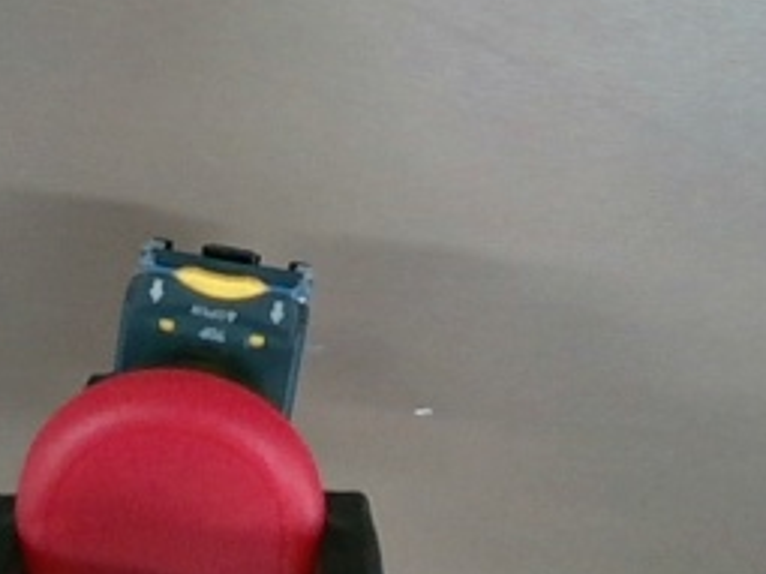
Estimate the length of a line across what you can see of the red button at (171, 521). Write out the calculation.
Real size ≈ 3.6 cm
Endpoints: (19, 521), (322, 521)
Size in pixels = 322 − 19 = 303 px
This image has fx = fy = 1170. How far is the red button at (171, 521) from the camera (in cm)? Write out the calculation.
Depth = focal length × real size ÷ size in pixels = 1170 × 3.6 ÷ 303 = 13.9 cm
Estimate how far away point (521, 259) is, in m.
0.254
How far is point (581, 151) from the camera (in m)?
0.250
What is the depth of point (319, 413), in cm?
26.1
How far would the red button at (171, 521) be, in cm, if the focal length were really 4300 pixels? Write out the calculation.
Depth = focal length × real size ÷ size in pixels = 4300 × 3.6 ÷ 303 = 51.1 cm
